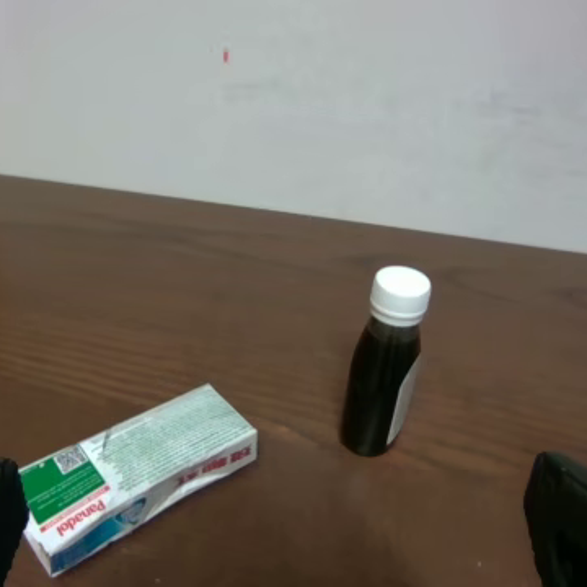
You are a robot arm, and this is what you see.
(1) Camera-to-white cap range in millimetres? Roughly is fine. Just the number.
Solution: 267
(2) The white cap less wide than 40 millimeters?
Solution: Yes
